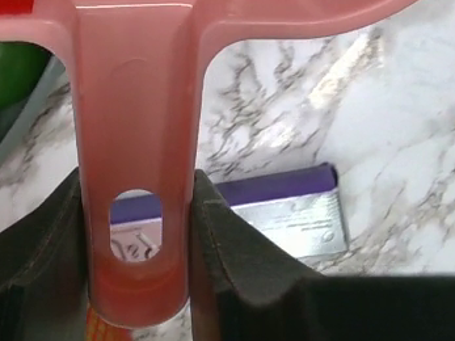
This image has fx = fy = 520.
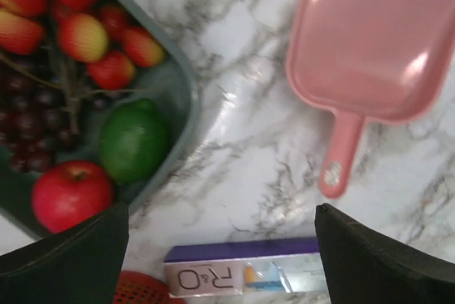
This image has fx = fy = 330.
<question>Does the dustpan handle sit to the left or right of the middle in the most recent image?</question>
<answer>Right.</answer>
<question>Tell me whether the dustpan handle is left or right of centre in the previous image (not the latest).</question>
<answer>Left.</answer>
